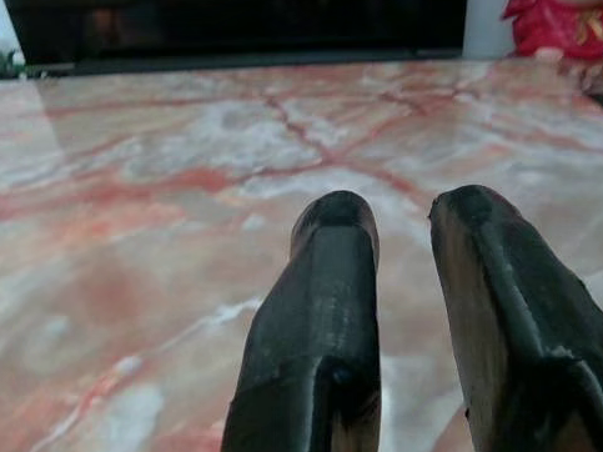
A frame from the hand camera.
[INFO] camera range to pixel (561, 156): 44 centimetres.
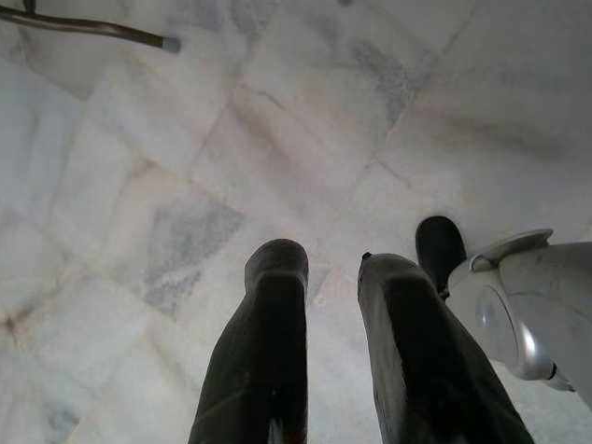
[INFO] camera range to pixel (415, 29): 61 centimetres.
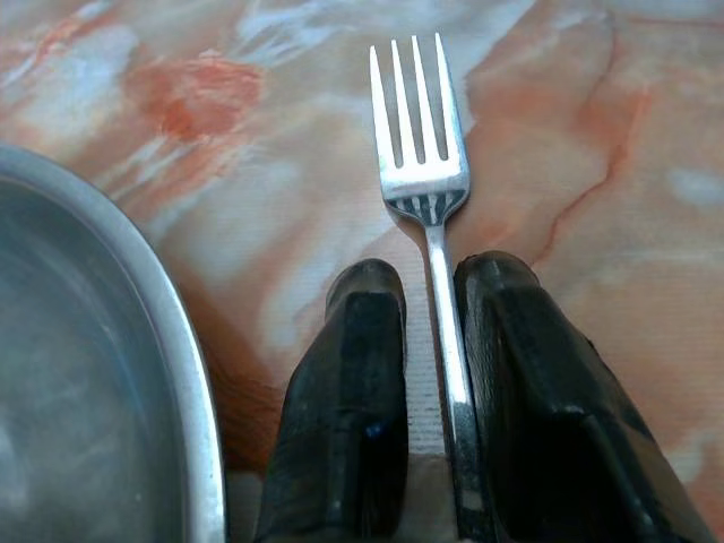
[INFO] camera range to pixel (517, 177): 12 centimetres.
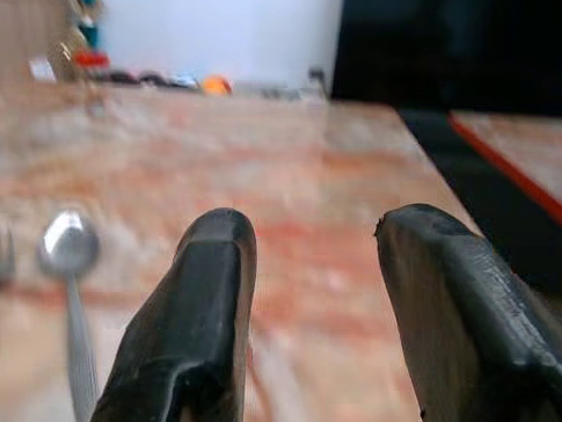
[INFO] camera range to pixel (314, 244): 37 centimetres.
